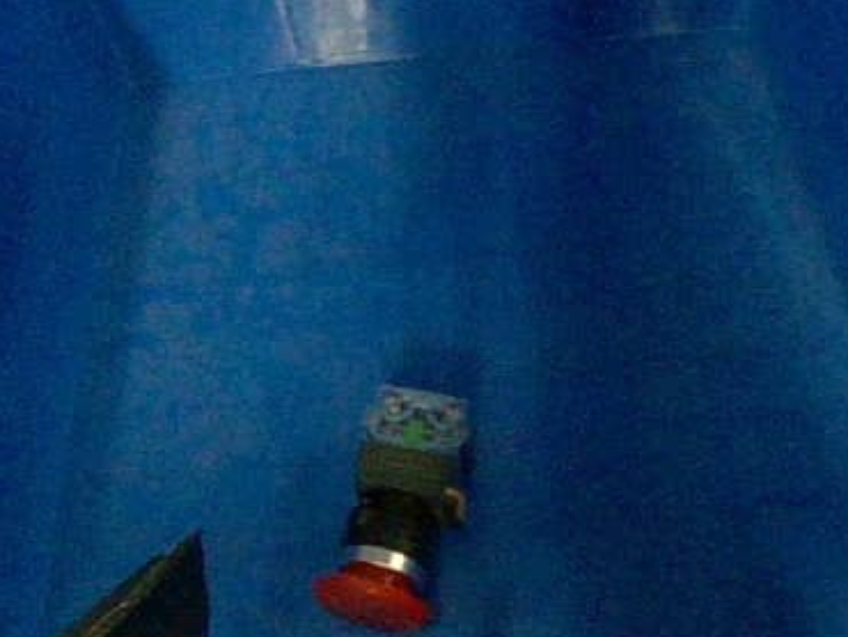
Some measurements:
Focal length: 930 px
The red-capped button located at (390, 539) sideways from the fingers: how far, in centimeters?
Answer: Left by 4.1 cm
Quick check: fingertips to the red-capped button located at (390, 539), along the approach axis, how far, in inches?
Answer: Approx. 6.0 in
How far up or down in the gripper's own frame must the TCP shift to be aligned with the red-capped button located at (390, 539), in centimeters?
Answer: Down by 12.2 cm
